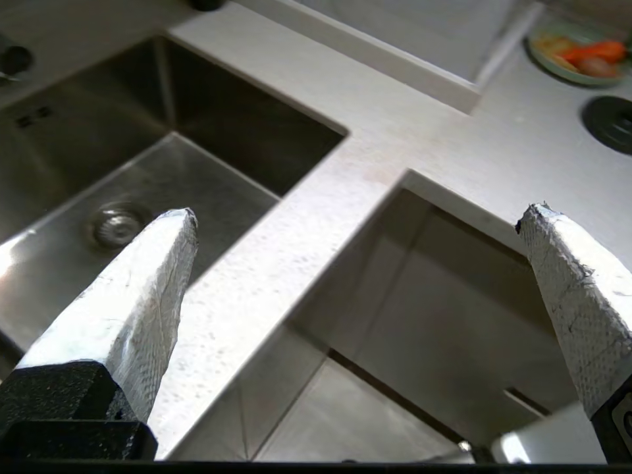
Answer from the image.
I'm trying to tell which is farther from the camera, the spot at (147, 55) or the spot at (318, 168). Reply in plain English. Comparing how far the spot at (147, 55) and the spot at (318, 168) are from the camera, the farther is the spot at (147, 55).
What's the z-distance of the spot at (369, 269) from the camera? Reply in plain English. The range from the camera to the spot at (369, 269) is 84.6 centimeters.
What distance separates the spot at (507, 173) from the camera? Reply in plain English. Measured from the camera, the spot at (507, 173) is 61.5 centimeters away.
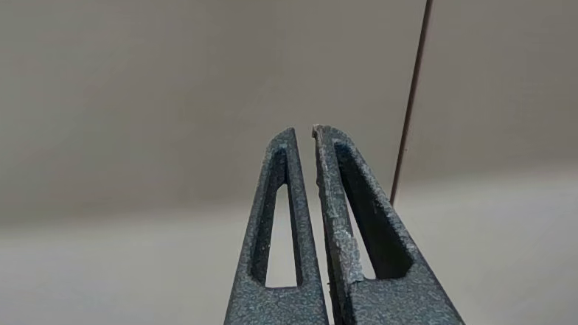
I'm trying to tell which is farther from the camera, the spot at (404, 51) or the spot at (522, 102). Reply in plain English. Comparing how far the spot at (404, 51) and the spot at (522, 102) are from the camera, the farther is the spot at (522, 102).
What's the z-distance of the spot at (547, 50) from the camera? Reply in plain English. The range from the camera to the spot at (547, 50) is 21.9 centimeters.
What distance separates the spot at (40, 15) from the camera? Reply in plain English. Measured from the camera, the spot at (40, 15) is 17.2 centimeters away.
